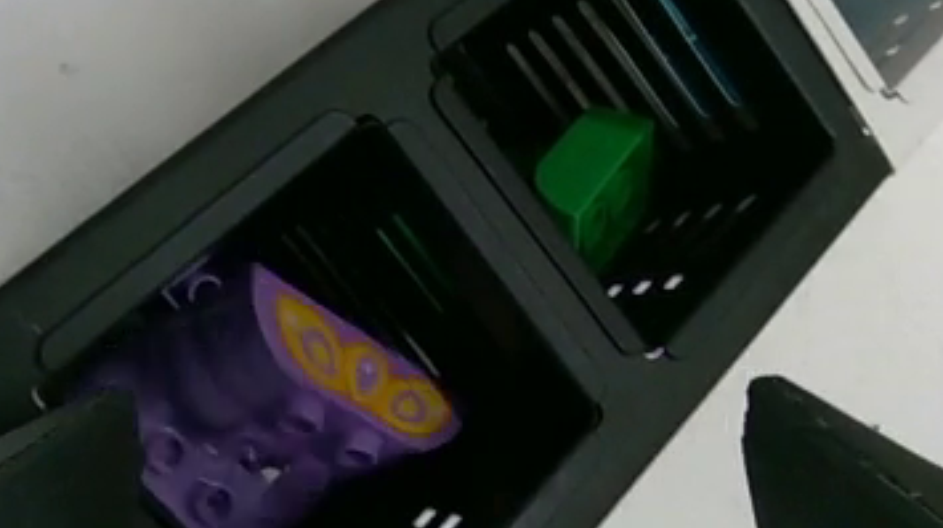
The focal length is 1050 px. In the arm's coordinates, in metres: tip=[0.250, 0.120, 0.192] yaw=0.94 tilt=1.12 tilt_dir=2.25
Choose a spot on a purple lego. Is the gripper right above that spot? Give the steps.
Purple lego: pixel (333, 401)
Where the gripper would land: (181, 437)
Gap right in the picture: about 0.011 m
Gap up in the picture: about 0.005 m
Picture right, in the arm's axes = (cos(yaw), sin(yaw)) = (cos(0.94), sin(0.94)) = (0.590, 0.808)
Picture up, in the arm's axes = (-sin(yaw), cos(yaw)) = (-0.808, 0.590)
Move = gap right * picture right + gap up * picture up = 0.011 * (0.590, 0.808) + 0.005 * (-0.808, 0.590) = (0.002, 0.012) m
Target = tip + move = (0.250, 0.120) + (0.002, 0.012) = (0.252, 0.132) m
Distance to move = sqrt(0.002^2 + 0.012^2) = 0.012 m
Lined up (within 0.02 m)? 0.012 < 0.02, so yes
